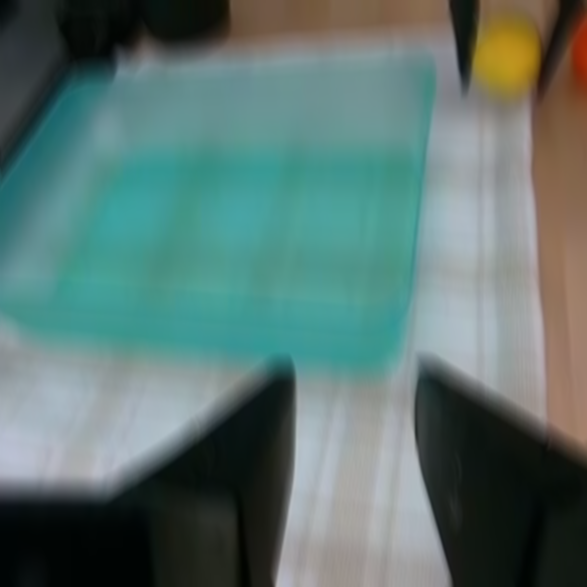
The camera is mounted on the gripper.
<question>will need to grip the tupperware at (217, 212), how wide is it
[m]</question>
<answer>Looks like 0.258 m.</answer>
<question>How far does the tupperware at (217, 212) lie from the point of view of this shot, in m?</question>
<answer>It's about 0.360 m away.</answer>
